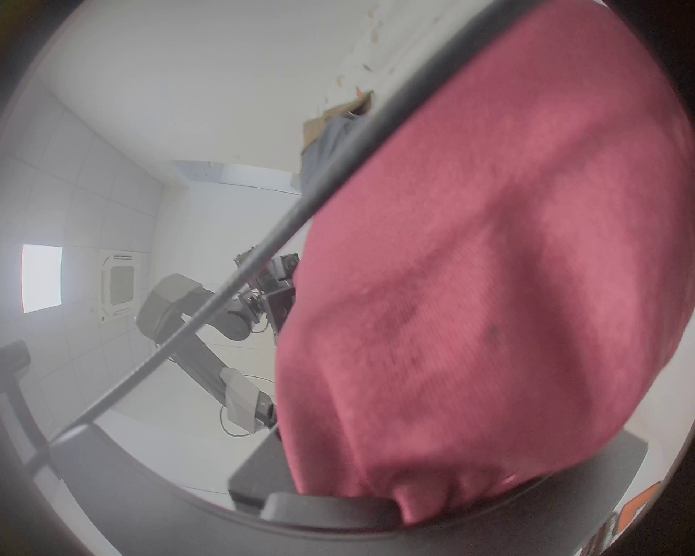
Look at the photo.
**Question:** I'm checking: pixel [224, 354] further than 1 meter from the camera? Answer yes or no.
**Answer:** yes

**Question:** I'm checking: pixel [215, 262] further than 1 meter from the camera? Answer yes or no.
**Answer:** yes

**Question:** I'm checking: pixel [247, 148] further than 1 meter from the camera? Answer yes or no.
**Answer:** yes

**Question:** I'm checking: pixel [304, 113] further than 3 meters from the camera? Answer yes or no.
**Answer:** no

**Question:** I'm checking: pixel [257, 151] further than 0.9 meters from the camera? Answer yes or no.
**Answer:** yes

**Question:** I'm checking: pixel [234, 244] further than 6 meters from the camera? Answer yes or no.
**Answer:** no

